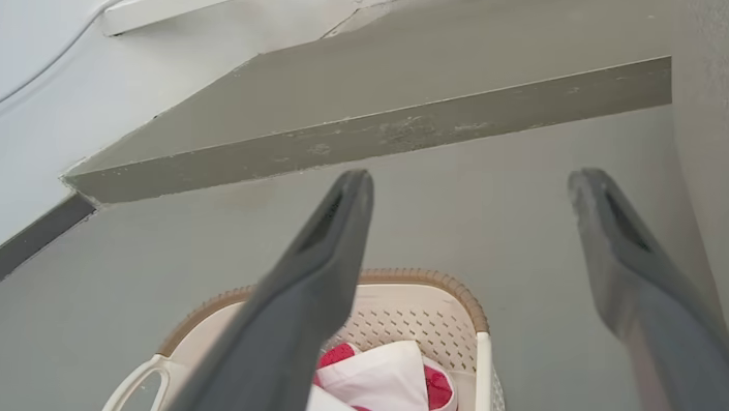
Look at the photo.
Question: Is the gap between the camera and the surface at (214, 192) smaller than 60 cm? Write 1 for yes and 0 for no.
Answer: 0

Question: Please tell me the depth of the surface at (171, 309) as seen from the camera.
Answer: Close to 72.3 cm.

Question: If I'm looking through this camera, how far away is the surface at (188, 50)?
Answer: The surface at (188, 50) sits about 91.2 cm away.

Question: Distance from the surface at (309, 353) to the surface at (171, 309)?
Answer: It's about 68.9 cm.

Question: What's the depth of the surface at (309, 353) in this frame?
Answer: Looks like 8.4 cm.

Question: Depth estimate for the surface at (135, 219), please.
Answer: I'd estimate 89.9 cm.

Question: I want to know how far the surface at (282, 39) is from the camera.
Answer: The depth is 97.7 cm.

Question: Find the distance between the surface at (81, 162) and the camera.
Answer: I'd estimate 92.9 cm.

